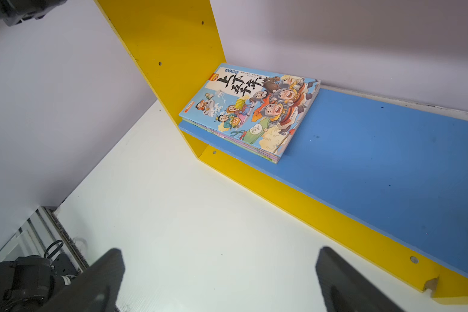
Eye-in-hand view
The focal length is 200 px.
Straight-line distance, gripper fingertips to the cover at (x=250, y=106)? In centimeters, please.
32.9
